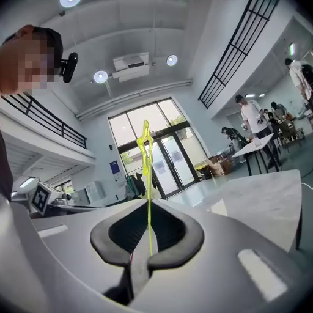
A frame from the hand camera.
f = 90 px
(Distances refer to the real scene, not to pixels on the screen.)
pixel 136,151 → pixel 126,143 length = 57cm
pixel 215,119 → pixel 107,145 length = 525cm
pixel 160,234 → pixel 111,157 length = 365cm
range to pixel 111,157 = 331cm
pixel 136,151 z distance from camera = 374cm
